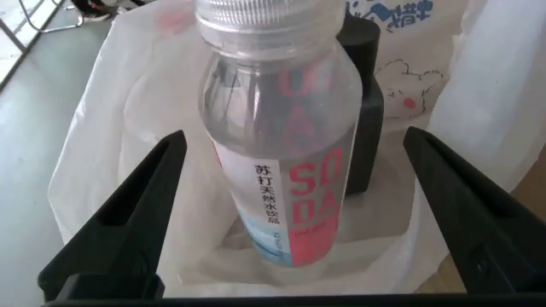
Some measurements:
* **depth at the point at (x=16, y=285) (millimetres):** 963
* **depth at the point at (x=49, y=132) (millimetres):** 1480
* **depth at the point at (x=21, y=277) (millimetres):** 980
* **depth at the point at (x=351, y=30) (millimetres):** 158
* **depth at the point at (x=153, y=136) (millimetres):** 176
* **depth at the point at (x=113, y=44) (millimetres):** 168
